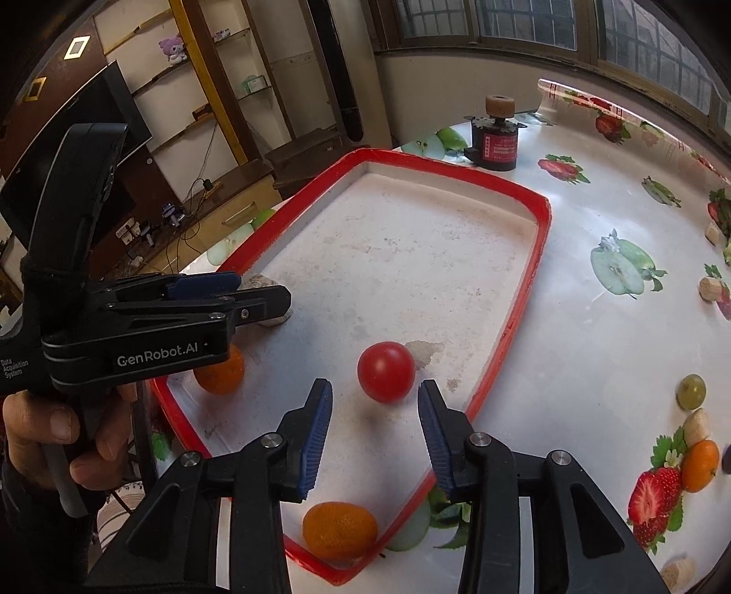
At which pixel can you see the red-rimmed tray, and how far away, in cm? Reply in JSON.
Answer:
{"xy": [535, 255], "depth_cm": 17.2}

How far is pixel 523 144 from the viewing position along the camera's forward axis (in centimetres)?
31.5

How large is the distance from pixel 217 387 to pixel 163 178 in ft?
6.480

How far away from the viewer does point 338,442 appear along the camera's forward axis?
0.147 m

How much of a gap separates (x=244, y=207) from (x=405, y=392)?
169.8 cm

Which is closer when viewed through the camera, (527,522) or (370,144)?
(527,522)

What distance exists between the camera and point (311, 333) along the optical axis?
0.619ft

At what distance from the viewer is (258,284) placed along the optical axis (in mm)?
185

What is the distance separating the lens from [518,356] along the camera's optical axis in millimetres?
157

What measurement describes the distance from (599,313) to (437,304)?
12.6cm

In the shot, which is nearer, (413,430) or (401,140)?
(413,430)

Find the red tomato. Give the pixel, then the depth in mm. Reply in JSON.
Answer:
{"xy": [386, 371], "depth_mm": 135}

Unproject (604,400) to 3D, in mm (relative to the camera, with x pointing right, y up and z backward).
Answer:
(144, -54, -125)

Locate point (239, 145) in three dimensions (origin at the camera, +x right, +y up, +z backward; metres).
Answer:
(-0.905, 1.147, -1.500)

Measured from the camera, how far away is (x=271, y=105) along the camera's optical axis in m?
1.424

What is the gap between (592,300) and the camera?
0.538 feet

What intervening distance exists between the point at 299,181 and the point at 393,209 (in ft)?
2.956

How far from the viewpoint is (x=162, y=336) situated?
7.8 centimetres

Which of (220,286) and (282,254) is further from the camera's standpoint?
(282,254)
